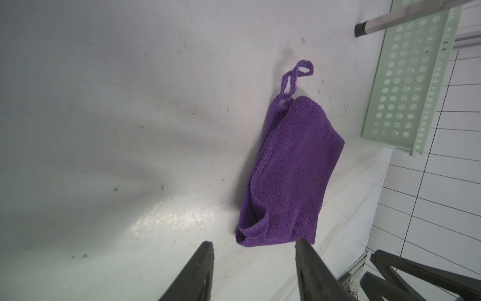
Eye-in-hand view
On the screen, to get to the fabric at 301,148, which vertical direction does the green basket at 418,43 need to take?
Down
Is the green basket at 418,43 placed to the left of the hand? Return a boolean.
False
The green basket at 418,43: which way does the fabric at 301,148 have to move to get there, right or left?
Right
